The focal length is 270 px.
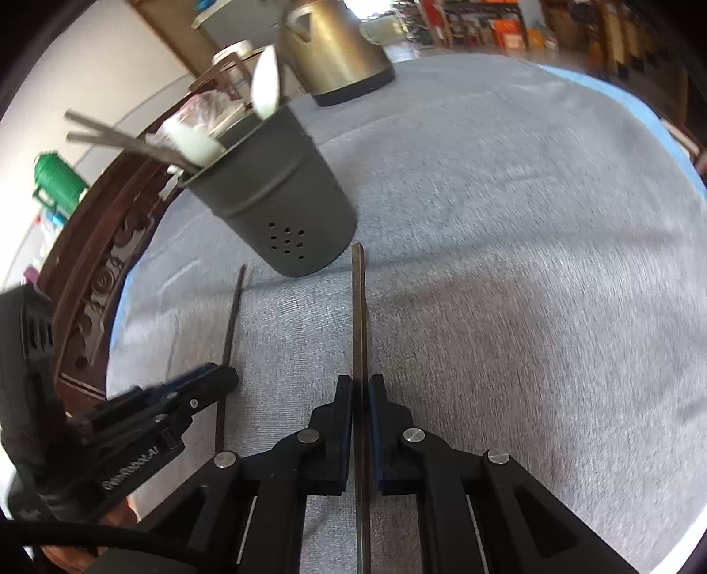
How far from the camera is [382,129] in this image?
0.24 metres

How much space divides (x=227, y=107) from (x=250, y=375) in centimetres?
43.6

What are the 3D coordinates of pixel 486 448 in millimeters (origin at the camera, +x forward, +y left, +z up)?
(95, -54, -58)

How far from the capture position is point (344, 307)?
155 mm

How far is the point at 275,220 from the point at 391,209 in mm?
82

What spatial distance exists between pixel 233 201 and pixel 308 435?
0.374 ft

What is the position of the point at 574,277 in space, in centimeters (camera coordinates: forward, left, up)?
(10.6, -11.2, 1.8)

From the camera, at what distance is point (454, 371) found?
4.56 inches

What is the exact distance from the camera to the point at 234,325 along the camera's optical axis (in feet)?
0.61

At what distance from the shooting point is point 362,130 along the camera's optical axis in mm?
256

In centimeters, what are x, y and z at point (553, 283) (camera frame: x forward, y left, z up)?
(11.1, -9.9, 1.4)

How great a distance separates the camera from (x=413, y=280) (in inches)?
5.72

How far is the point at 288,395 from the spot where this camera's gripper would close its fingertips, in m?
0.04

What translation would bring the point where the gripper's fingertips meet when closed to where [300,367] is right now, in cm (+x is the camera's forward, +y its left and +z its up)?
(2.0, 3.3, 0.5)

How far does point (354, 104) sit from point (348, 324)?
1.154 ft

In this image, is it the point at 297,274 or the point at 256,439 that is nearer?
the point at 256,439

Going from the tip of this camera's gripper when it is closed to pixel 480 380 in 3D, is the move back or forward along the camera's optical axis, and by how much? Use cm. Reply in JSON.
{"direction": "back", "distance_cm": 2.0}

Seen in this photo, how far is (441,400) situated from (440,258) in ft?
0.25

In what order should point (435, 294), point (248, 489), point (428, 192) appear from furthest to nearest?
point (428, 192) → point (435, 294) → point (248, 489)

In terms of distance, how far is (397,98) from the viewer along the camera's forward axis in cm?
27.5

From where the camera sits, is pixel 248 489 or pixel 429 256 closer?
pixel 248 489

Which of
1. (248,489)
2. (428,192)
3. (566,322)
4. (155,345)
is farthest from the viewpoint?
(155,345)

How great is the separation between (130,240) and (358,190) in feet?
1.74

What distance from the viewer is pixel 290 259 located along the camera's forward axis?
16.3 cm

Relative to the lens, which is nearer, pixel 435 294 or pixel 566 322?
pixel 566 322

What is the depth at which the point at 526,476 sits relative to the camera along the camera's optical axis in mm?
53

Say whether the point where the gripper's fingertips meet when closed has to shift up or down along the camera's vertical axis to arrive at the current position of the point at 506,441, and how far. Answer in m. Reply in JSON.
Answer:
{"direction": "down", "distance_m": 0.018}
